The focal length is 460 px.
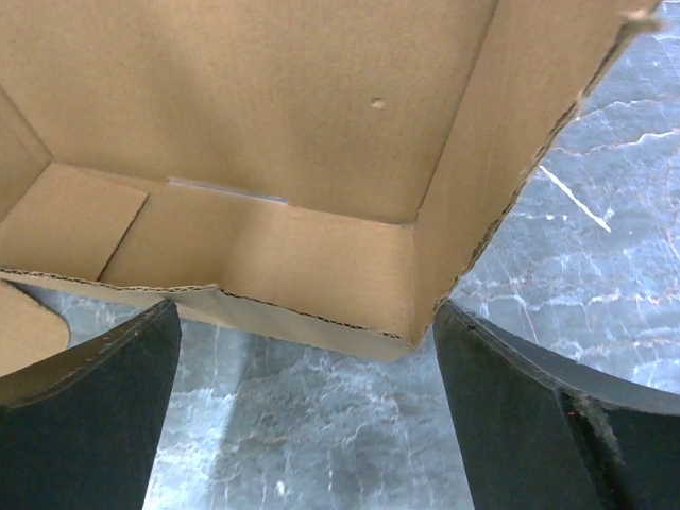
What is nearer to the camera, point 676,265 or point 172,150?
point 172,150

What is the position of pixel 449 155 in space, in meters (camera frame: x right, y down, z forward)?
(0.037, -0.034, 0.159)

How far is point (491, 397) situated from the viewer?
0.10 metres

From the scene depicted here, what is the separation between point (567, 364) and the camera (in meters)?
0.09

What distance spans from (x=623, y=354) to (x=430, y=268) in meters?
0.10

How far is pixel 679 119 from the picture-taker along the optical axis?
246 mm

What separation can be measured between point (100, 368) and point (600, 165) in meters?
0.24

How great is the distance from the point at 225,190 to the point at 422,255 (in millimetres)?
96

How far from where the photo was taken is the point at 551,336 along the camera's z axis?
20.4cm

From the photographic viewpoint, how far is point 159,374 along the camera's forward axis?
0.12 m

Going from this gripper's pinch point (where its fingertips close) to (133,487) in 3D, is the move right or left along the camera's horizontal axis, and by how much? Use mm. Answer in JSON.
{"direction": "left", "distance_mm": 38}

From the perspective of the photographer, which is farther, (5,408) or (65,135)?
(65,135)

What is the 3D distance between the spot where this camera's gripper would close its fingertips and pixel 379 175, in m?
0.07

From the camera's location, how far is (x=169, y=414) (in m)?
0.18

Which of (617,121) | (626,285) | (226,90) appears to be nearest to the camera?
(226,90)

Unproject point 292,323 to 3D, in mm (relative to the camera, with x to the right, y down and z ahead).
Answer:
(-19, 27, 184)

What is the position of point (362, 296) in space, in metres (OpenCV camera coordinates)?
(0.010, 0.018, 0.203)

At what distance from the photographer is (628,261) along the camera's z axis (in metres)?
0.22

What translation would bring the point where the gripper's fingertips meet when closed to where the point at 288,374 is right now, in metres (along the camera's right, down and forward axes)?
(-0.011, 0.033, 0.044)

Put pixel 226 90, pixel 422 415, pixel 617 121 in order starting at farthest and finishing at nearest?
1. pixel 617 121
2. pixel 422 415
3. pixel 226 90

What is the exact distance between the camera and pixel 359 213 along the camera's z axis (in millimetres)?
209

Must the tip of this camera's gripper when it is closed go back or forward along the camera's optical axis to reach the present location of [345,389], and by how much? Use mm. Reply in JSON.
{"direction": "forward", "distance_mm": 43}

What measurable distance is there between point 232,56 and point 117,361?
0.336ft

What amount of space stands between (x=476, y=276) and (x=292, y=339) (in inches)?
3.44

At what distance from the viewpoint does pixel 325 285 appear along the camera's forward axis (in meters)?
0.20

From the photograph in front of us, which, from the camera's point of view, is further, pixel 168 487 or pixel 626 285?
pixel 626 285

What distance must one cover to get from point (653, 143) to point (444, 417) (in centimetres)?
17.5
